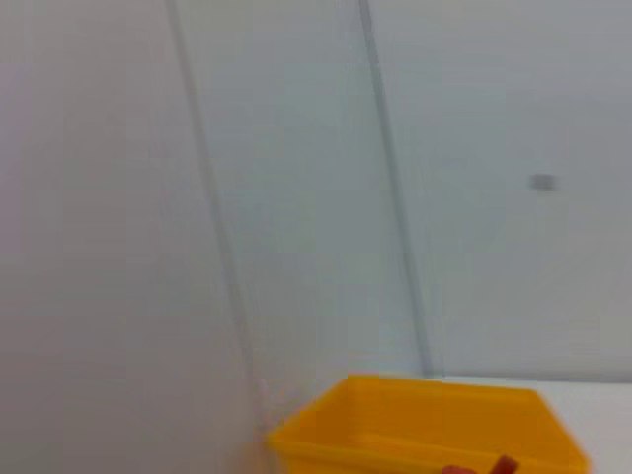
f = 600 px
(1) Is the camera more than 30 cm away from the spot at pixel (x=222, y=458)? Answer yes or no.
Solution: yes
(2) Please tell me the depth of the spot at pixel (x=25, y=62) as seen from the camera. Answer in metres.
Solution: 0.384 m or so.
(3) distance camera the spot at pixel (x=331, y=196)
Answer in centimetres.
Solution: Around 71.3 cm.
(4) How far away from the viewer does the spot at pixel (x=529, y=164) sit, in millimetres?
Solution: Depth: 784 mm.
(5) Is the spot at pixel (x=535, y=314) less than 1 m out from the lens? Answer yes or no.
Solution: yes
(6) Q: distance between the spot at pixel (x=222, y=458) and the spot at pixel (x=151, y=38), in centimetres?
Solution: Approximately 34.9 cm.
